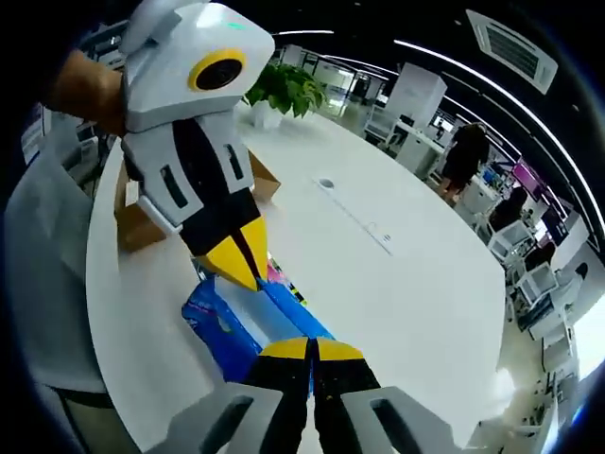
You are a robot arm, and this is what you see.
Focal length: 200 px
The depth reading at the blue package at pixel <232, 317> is 12.4 centimeters.
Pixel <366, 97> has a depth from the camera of 457.3 centimeters.
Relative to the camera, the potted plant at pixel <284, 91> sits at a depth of 56.4 centimeters.
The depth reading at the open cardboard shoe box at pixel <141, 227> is 22.8 centimeters.
